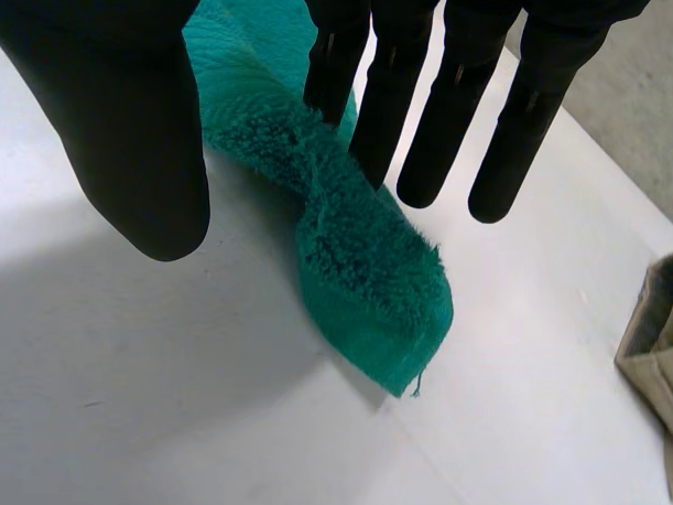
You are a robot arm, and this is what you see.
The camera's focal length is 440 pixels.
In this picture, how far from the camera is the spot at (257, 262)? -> 14.7 centimetres
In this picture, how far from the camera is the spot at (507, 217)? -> 26.9 centimetres
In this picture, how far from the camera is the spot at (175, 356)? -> 12.1 centimetres
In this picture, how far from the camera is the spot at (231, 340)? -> 13.0 centimetres
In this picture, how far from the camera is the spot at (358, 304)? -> 14.2 centimetres
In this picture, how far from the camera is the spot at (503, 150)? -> 13.4 centimetres
